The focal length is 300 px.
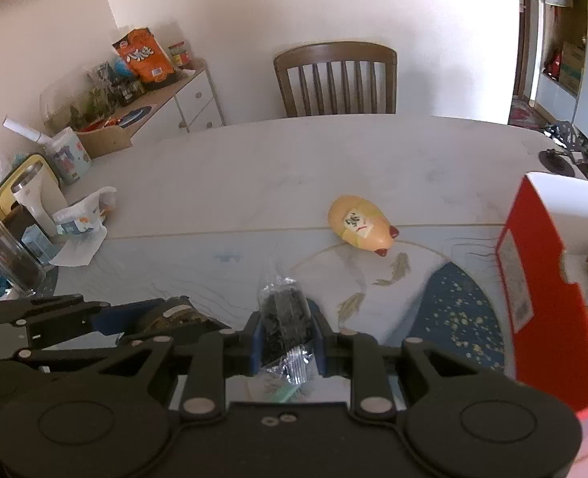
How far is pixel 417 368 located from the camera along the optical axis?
6.9 cm

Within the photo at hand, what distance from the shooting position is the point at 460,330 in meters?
0.24

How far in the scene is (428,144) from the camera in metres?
0.44

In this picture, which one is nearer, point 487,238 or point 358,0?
point 487,238

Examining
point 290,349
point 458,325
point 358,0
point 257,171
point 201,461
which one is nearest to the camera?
point 201,461

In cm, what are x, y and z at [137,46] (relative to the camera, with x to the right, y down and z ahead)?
(-53.8, -67.7, 77.7)

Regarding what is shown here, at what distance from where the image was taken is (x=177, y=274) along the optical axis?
34.2cm

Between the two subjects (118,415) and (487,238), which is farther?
(487,238)

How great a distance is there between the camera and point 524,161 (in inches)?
15.13

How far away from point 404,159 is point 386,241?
0.648ft

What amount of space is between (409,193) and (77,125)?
0.93 m

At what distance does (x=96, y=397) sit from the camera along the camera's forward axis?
1.88 inches

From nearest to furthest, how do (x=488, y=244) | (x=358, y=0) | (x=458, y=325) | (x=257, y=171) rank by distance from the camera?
1. (x=458, y=325)
2. (x=488, y=244)
3. (x=257, y=171)
4. (x=358, y=0)

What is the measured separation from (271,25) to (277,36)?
0.167 feet

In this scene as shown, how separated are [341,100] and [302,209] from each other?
908 millimetres

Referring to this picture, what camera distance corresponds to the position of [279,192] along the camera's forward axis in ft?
1.35

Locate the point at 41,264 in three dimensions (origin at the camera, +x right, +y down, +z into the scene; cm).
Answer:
(-45.0, 4.2, 39.4)

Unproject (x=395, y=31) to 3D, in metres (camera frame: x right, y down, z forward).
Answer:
(0.379, -0.775, 0.873)

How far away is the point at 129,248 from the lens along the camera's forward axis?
39.2 cm

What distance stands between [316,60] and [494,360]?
1.09 m

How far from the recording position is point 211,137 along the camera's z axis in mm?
575

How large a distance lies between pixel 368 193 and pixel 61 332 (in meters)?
0.36

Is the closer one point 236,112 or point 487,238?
point 487,238
